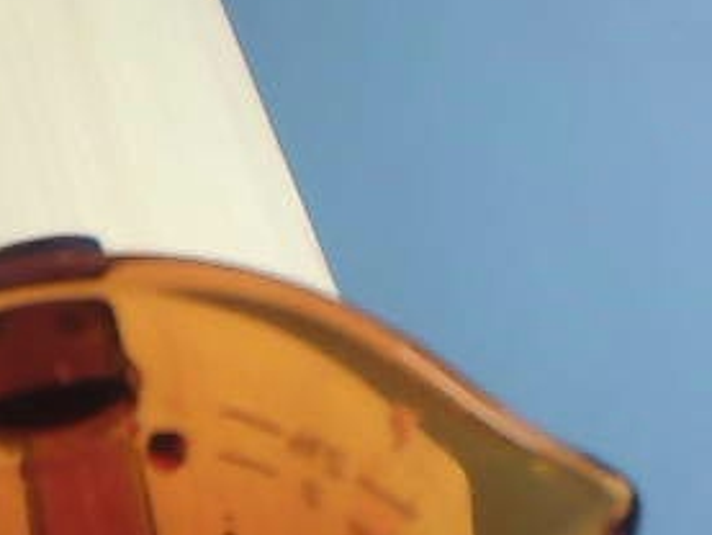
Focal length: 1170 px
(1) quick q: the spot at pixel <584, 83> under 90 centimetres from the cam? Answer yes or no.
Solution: no
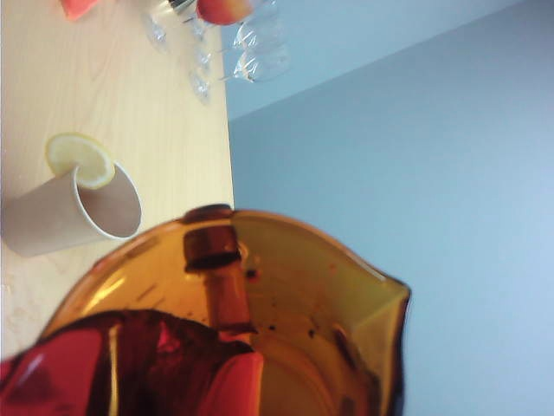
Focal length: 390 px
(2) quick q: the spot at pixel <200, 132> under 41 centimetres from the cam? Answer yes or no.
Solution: no
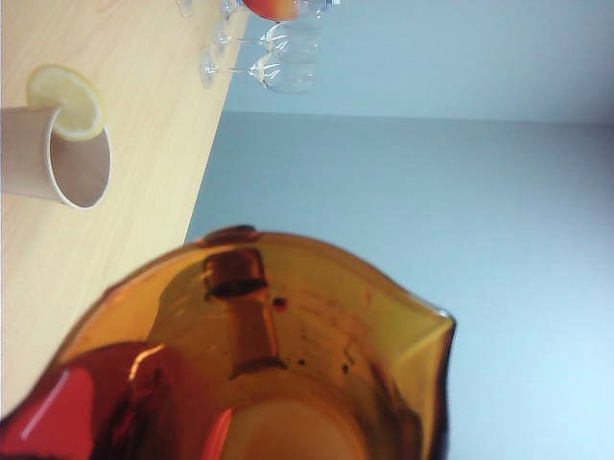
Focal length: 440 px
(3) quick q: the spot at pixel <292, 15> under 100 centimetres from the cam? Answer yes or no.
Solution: yes
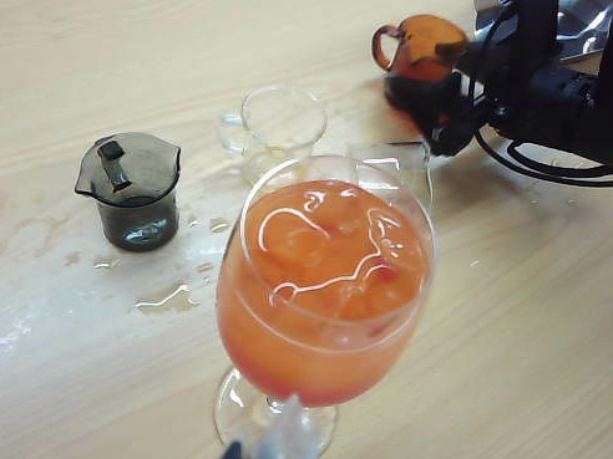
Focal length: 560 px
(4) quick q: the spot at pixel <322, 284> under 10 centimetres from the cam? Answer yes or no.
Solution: no
